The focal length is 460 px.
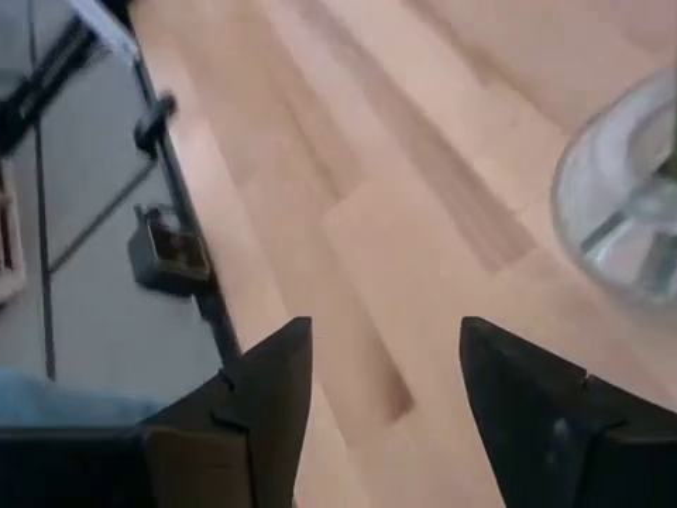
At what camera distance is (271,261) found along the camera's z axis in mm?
314

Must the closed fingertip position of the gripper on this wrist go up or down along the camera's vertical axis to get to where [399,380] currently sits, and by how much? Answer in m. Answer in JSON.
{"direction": "down", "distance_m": 0.047}

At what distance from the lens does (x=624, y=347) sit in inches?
7.45

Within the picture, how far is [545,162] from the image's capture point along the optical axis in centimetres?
22.8

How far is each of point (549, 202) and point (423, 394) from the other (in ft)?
0.374

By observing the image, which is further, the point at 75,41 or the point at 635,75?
the point at 75,41

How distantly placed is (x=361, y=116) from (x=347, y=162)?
1.32 inches

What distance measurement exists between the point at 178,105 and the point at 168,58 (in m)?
0.069

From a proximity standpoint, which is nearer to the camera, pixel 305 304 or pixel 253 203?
pixel 305 304

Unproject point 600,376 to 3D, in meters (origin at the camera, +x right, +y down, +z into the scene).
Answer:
(0.111, 0.052, 0.191)

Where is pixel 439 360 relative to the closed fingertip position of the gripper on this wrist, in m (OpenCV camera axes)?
(0.040, 0.035, 0.123)

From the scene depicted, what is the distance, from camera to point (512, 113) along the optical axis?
0.802 ft

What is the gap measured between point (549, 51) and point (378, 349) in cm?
18.5

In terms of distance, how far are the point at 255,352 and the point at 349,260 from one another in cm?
19.6

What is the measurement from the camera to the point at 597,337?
0.642ft

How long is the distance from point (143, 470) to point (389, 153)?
0.865ft

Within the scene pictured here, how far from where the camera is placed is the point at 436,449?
220mm

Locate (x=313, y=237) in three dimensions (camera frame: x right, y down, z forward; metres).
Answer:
(-0.016, -0.011, 0.299)

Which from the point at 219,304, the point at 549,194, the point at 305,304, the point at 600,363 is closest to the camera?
the point at 600,363

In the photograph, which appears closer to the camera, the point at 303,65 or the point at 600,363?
the point at 600,363

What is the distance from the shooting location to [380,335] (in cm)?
25.4

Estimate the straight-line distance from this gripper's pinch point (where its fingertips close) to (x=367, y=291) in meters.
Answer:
0.157

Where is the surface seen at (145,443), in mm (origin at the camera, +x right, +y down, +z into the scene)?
(-15, 15, 35)

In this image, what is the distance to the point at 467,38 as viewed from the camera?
0.273 m

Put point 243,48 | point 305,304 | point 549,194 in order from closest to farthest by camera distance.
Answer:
point 549,194 → point 305,304 → point 243,48

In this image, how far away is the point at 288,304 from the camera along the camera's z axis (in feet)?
0.973

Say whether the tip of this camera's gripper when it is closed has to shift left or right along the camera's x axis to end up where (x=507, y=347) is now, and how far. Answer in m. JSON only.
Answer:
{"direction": "right", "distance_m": 0.021}
